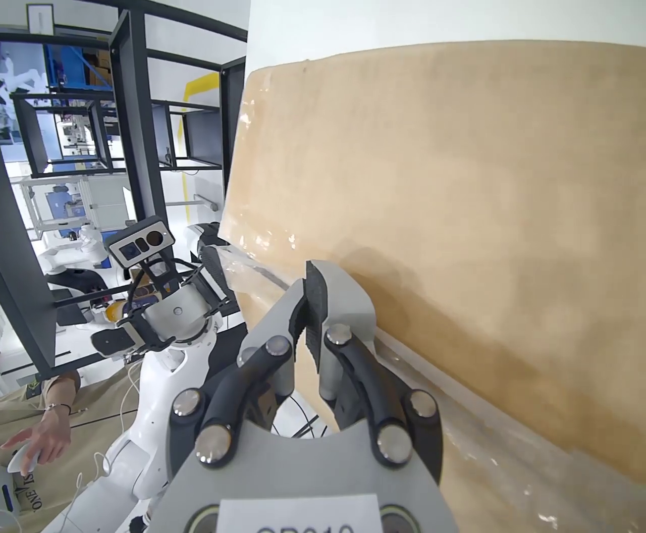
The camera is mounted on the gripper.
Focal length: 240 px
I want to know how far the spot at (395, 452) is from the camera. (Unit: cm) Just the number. 5.1
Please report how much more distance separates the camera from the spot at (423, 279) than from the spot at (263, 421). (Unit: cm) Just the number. 2.5
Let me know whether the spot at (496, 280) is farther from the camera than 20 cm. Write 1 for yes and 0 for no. 0
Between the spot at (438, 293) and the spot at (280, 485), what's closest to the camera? spot at (280, 485)
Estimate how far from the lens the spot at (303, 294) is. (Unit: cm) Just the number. 11.3
